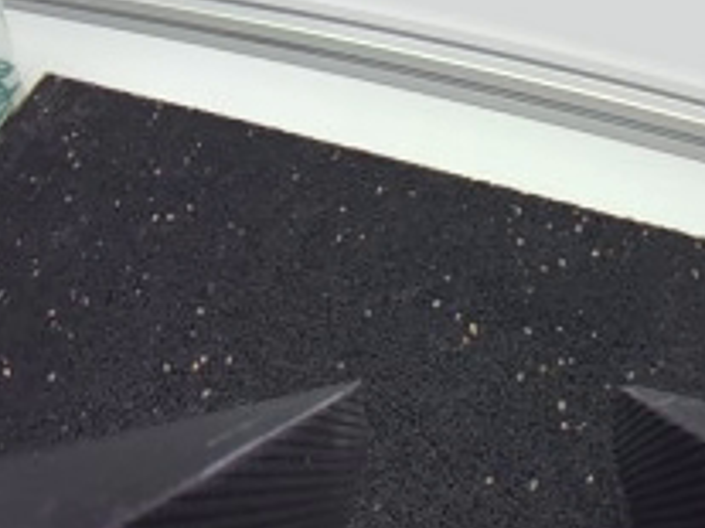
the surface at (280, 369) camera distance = 46.2 cm.
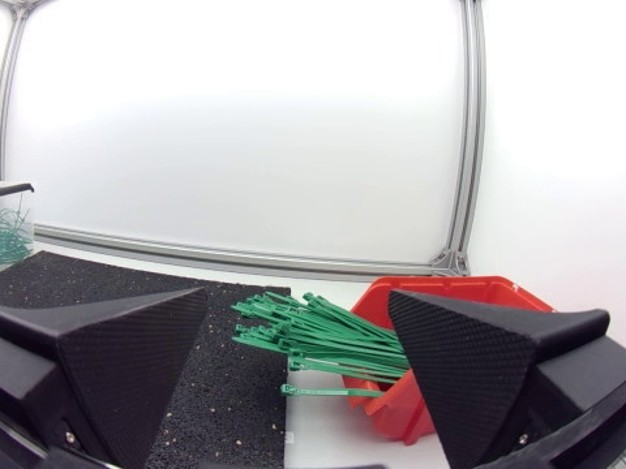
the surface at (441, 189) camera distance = 62.4 cm.
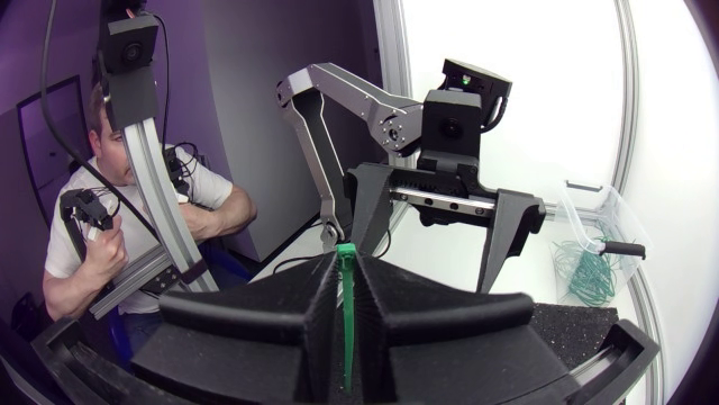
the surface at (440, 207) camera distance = 18.6 cm.
